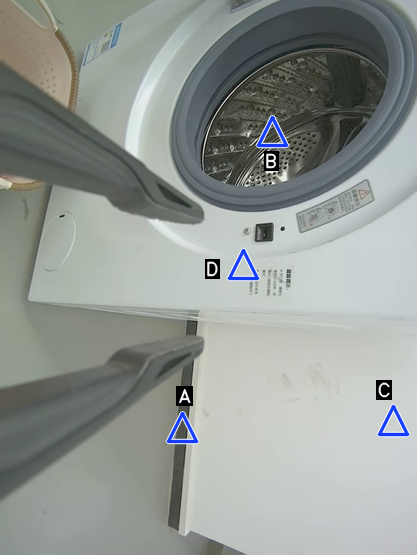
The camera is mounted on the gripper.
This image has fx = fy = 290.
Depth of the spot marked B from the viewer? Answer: approx. 733 millimetres
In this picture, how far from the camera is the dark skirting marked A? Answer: approx. 964 millimetres
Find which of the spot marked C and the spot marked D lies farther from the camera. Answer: the spot marked C
